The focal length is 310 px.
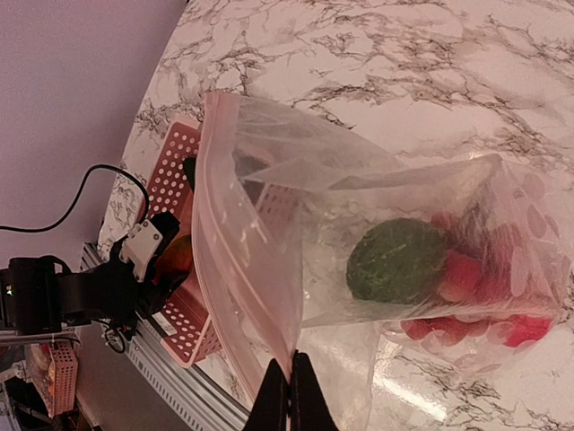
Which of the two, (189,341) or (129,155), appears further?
(129,155)

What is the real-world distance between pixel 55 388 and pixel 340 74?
1.097 m

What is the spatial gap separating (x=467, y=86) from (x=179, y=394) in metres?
0.646

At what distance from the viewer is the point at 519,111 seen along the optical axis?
256mm

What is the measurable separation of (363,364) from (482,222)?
0.210 meters

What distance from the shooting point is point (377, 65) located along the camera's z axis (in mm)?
352

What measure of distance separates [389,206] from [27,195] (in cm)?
73.2

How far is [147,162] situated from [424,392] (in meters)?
0.610

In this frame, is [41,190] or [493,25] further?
[41,190]

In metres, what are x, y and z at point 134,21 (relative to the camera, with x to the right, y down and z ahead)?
(-0.353, -0.465, 0.595)

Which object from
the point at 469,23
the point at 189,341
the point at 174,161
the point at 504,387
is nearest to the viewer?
the point at 504,387

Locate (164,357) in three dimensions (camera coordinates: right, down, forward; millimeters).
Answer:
(-213, 268, 505)

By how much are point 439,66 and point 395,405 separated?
402 millimetres

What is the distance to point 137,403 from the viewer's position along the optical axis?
0.549m

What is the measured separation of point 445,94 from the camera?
304mm

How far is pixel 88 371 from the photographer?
69.2 cm

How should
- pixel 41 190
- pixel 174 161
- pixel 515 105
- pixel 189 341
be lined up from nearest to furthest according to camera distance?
1. pixel 515 105
2. pixel 189 341
3. pixel 174 161
4. pixel 41 190

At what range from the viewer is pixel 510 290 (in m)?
0.252

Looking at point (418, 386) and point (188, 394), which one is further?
point (188, 394)

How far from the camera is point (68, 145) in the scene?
591 millimetres

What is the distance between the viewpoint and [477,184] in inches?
11.57

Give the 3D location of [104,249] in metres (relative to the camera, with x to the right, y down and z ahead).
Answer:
(-0.419, 0.086, 0.659)

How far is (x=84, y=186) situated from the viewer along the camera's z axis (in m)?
0.659
